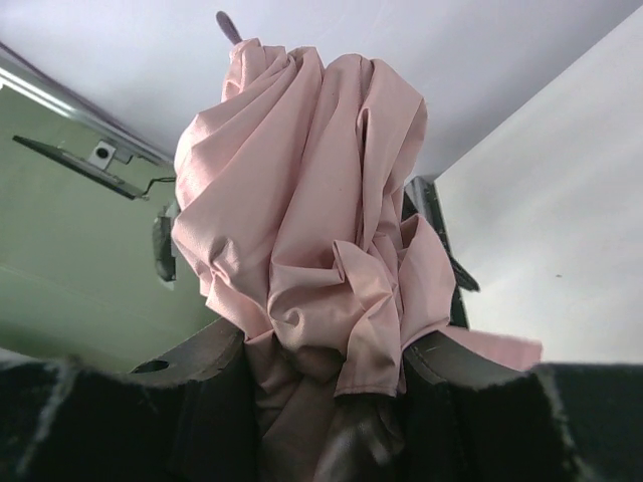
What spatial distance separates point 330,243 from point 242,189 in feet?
0.085

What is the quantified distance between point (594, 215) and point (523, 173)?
149 millimetres

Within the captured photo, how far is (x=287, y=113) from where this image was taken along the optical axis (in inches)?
4.20

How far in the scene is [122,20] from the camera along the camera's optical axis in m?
0.668

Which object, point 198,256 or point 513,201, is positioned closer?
point 198,256

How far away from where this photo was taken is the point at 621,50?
0.551 metres

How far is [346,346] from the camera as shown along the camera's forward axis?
0.311 ft

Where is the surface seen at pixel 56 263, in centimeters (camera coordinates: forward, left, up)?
(147.4, 99.5, -9.5)

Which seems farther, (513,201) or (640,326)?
(513,201)

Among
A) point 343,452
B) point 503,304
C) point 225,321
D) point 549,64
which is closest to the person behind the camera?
point 343,452

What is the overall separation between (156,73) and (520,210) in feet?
2.223

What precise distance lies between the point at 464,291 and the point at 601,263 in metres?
0.191

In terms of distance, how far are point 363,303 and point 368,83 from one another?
0.067m

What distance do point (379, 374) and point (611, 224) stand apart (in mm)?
492

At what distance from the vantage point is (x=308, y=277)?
0.311 feet

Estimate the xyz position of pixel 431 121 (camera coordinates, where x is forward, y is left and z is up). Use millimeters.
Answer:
(766, -217, 231)

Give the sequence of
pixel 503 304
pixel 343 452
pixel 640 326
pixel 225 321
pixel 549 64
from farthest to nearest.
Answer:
1. pixel 549 64
2. pixel 503 304
3. pixel 640 326
4. pixel 225 321
5. pixel 343 452

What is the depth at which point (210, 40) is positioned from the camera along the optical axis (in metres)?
0.682

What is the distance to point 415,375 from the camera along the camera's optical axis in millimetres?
77

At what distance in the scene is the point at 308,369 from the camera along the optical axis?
98mm

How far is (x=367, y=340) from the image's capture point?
8.8 cm

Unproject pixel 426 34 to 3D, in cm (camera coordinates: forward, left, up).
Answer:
(65.6, -17.8, 34.3)

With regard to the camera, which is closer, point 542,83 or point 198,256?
point 198,256
